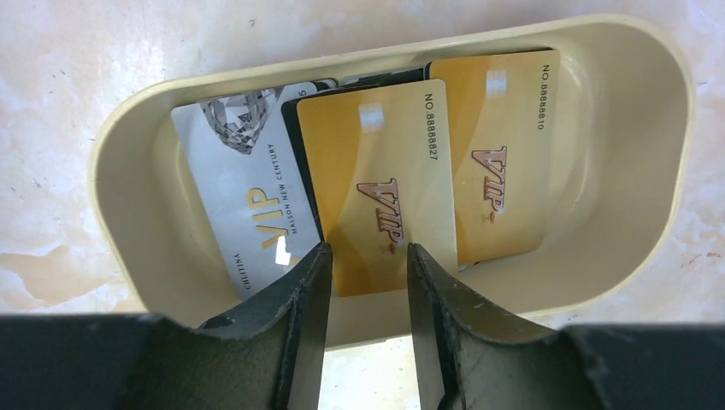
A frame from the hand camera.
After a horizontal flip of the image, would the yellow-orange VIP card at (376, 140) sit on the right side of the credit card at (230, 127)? no
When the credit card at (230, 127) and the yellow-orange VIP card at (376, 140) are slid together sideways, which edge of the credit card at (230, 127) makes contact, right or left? right
